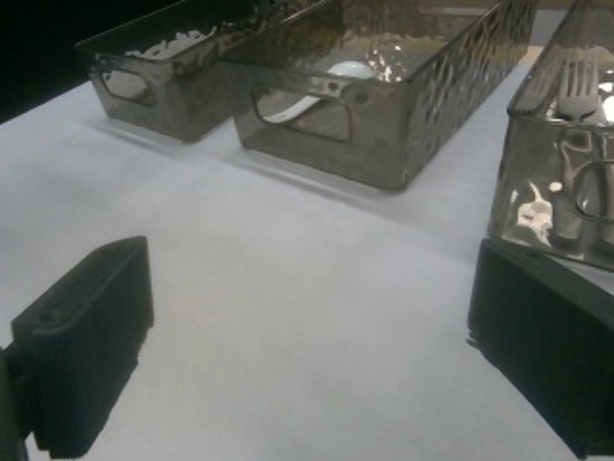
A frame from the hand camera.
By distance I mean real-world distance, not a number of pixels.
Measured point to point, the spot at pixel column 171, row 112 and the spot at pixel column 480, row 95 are 10.1 inches apart.
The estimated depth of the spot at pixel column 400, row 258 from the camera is 9.5 inches.
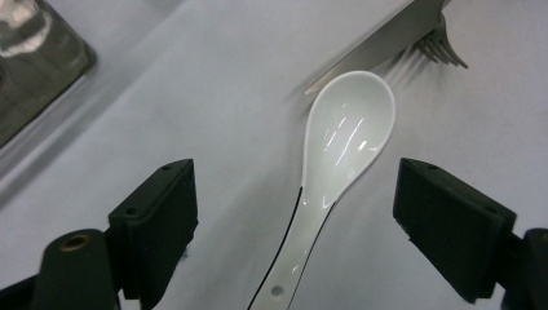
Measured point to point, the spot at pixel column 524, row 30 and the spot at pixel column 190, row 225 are 9.1 inches apart.
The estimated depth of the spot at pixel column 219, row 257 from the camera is 5.6 inches.
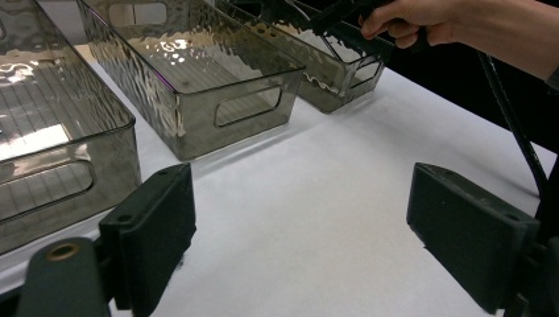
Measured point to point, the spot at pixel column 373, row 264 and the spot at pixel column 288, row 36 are 11.8 inches apart.
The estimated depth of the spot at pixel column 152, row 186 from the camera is 3.2 inches.
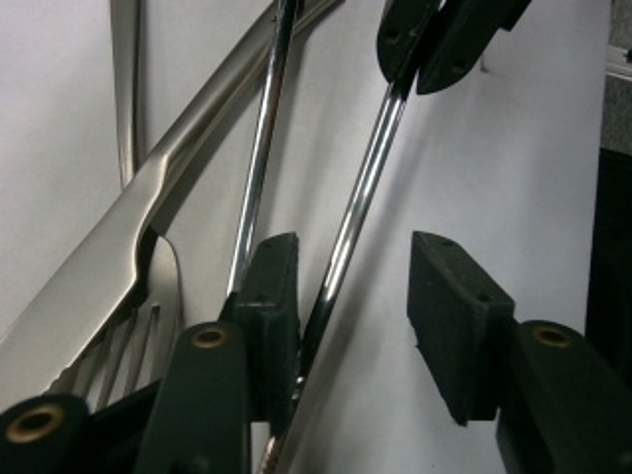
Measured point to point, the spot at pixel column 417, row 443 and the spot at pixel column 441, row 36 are 4.0 inches apart.
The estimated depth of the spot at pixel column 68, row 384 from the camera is 4.4 inches.
